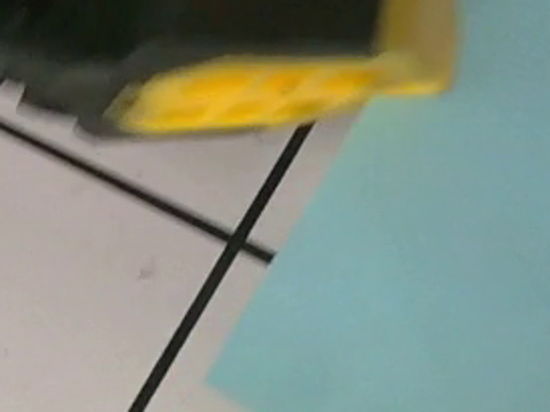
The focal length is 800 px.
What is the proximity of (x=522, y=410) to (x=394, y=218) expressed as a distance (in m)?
0.056

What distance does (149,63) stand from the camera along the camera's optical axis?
110 mm

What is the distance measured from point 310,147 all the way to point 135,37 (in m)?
0.115

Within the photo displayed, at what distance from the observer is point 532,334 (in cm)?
18.7

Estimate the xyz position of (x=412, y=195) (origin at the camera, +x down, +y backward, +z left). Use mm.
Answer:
(-2, -207, -35)

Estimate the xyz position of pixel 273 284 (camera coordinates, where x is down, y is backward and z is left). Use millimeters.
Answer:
(20, -205, 0)

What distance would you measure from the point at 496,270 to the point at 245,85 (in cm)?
9.6

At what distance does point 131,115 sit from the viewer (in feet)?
0.434

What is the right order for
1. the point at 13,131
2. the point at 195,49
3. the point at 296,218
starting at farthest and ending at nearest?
1. the point at 13,131
2. the point at 296,218
3. the point at 195,49

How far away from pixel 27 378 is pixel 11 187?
0.193 ft

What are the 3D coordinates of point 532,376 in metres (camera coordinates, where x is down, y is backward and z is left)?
(0.039, -0.183, -0.059)

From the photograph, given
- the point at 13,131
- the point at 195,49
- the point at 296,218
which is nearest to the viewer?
the point at 195,49

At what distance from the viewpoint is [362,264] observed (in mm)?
202

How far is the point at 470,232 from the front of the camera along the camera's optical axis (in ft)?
0.656

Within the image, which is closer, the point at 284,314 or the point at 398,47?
the point at 398,47

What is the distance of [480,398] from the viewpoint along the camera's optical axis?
0.184m

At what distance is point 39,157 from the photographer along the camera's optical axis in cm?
23.5

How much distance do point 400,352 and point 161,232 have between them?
2.85 inches

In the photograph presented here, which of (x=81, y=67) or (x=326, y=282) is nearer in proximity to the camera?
(x=81, y=67)

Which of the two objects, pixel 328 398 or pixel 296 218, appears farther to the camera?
pixel 296 218

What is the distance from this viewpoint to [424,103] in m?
0.216

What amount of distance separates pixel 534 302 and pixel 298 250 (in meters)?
0.059

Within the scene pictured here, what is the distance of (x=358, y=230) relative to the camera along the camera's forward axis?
8.11 inches
